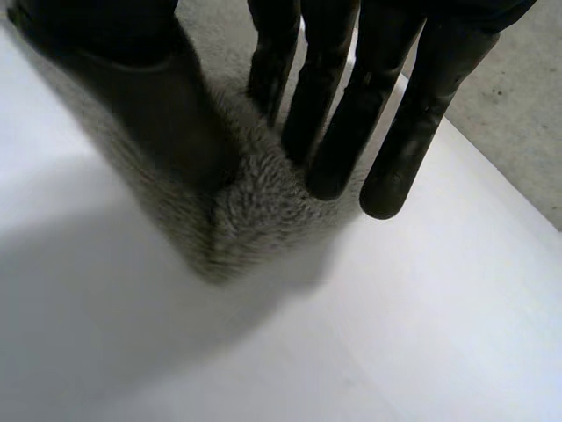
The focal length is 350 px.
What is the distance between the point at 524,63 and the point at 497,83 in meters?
0.04

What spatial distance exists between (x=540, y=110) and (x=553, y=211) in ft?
0.51

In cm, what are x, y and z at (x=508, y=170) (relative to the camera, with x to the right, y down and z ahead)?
(37.1, -6.0, 55.1)

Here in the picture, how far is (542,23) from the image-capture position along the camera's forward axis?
48.5cm

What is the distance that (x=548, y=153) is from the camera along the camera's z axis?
51.6cm

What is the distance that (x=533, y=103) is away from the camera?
0.51 meters

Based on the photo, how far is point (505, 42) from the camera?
51.4 cm

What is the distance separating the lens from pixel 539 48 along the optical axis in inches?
19.38

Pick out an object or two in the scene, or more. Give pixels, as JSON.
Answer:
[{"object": "towel", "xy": [237, 212]}, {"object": "table", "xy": [395, 334]}]

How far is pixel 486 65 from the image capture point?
0.53 m

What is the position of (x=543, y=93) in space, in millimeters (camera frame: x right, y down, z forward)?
(389, -168, 503)

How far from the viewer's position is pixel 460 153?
48.3 cm

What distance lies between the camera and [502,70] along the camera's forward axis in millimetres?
524
